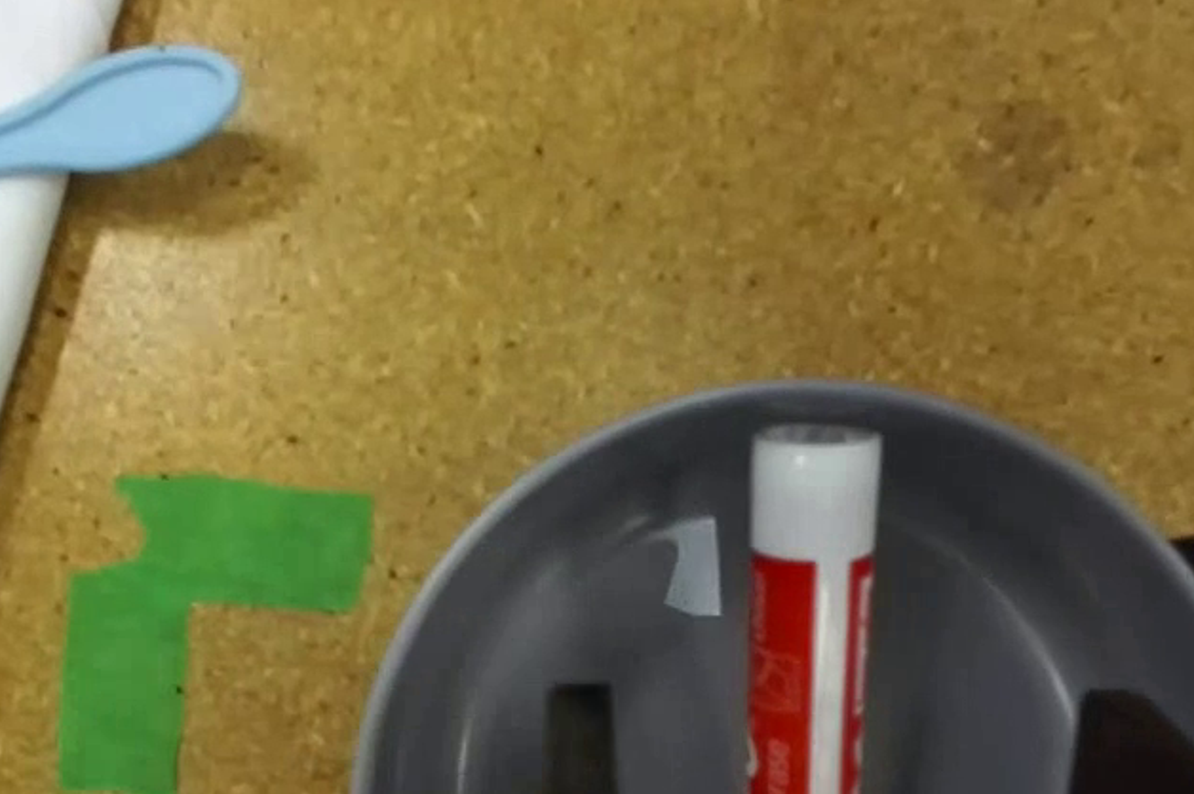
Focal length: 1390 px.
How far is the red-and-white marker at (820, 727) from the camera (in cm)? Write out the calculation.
True size: about 1.6 cm
Edges: (748, 724), (862, 730)
Size in pixels = sqrt((862 - 748)^2 + (730 - 724)^2) = 114 px
Distance from the camera = focal length * true size / size in pixels = 1390 * 1.6 / 114 = 19.5 cm
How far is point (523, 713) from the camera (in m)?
0.232
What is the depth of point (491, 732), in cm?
23.1
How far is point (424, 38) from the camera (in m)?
0.247
